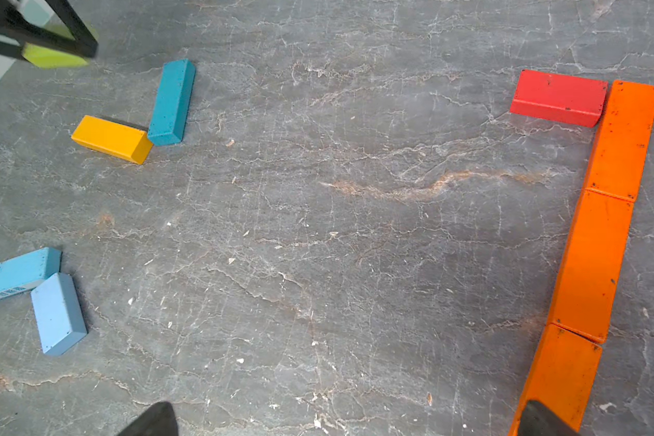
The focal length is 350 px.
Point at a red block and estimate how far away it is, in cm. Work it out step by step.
Pixel: (552, 96)
Opposite edges: (554, 121), (562, 75)
Span in the image = sqrt((562 - 554)**2 + (121 - 75)**2) = 47 px
Physical span ~ 3.4 cm
Depth = focal length * physical span / span in the image = 350 * 3.4 / 47 = 25.3 cm
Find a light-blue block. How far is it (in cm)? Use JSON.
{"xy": [19, 274], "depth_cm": 32.0}
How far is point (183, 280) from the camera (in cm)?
29.5
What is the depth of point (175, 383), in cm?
26.5
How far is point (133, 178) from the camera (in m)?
0.349
